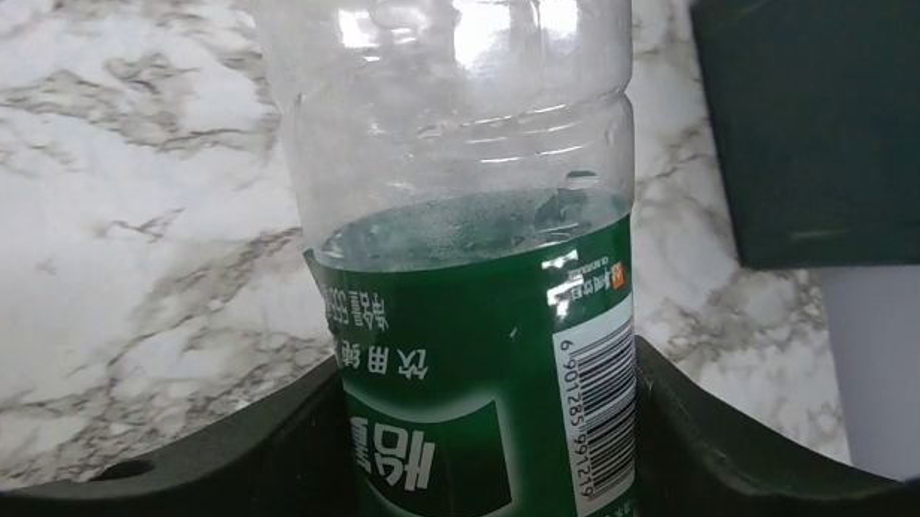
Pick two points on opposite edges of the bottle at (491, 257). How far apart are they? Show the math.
Real span ≈ 5.0 cm
Opposite edges: (307, 259), (629, 257)
Apparent span = √((629 − 307)² + (259 − 257)²) = 322 px
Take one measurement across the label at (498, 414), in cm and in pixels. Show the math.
Real span ≈ 4.6 cm
Opposite edges: (351, 431), (634, 400)
Apparent span = √((634 − 351)² + (431 − 400)²) = 285 px
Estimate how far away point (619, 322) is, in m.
0.102
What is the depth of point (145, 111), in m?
0.269
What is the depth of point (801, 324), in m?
0.696
